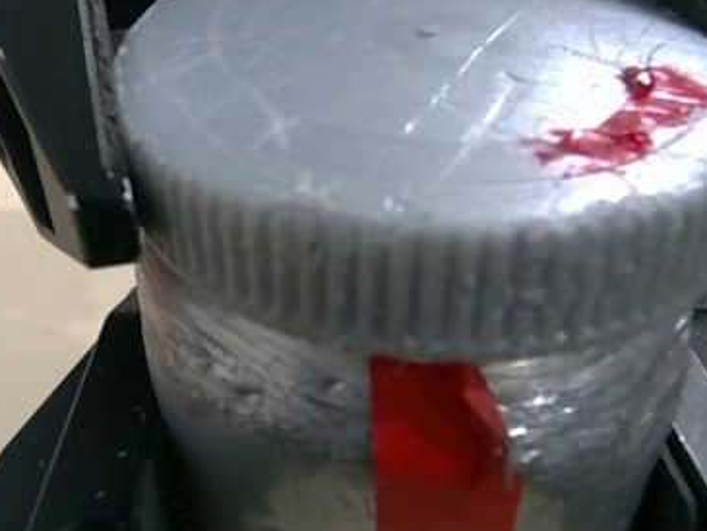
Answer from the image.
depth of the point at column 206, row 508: 66 mm.
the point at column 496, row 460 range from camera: 55 mm.
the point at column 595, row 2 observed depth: 65 mm.
